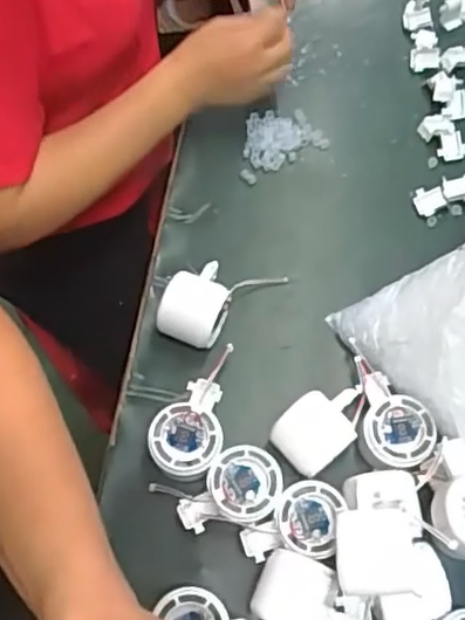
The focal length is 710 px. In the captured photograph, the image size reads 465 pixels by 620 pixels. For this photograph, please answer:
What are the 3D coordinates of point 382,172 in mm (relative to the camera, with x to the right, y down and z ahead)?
(154, -142, 730)

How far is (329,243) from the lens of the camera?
2.291 feet

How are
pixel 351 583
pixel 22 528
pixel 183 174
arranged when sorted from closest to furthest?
1. pixel 22 528
2. pixel 351 583
3. pixel 183 174

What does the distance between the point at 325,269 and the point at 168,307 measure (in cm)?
16.3

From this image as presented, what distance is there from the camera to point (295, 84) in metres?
0.78

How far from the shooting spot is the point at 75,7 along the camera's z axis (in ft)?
2.11

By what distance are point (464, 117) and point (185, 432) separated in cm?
45.1

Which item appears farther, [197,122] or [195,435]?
[197,122]

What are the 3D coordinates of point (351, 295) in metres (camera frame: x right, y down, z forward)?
(0.113, -0.014, 0.670)

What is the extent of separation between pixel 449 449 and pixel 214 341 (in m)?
0.22

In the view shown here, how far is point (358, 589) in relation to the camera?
0.51 m

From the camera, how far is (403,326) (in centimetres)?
58.7

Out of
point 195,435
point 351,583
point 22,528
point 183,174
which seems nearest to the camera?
point 22,528

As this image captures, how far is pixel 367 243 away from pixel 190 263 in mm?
175

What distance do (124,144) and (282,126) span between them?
0.17m

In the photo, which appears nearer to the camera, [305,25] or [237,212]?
[237,212]

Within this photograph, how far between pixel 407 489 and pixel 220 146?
38.8cm

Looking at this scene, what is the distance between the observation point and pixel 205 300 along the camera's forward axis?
0.63 metres

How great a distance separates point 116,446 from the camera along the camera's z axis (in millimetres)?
617

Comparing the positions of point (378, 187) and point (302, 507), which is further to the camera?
point (378, 187)

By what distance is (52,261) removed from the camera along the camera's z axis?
839 mm

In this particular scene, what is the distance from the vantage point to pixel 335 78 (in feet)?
2.57

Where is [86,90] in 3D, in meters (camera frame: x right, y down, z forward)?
(-0.142, -0.213, 0.692)
